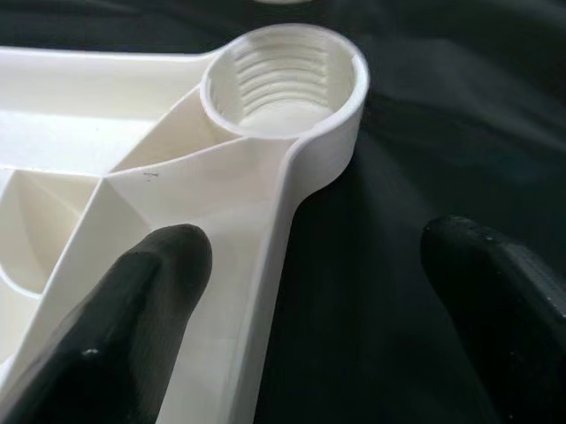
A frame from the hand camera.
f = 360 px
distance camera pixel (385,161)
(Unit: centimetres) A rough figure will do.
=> Close to 18 centimetres.
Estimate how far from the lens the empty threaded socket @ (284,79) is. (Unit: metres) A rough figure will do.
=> The camera is 0.17 metres from the empty threaded socket @ (284,79).
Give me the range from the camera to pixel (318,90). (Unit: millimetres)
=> 172 millimetres from the camera.
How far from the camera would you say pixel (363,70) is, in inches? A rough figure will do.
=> Depth: 6 inches.
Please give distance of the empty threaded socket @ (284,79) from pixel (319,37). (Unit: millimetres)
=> About 25 millimetres.
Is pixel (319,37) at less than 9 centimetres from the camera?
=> no
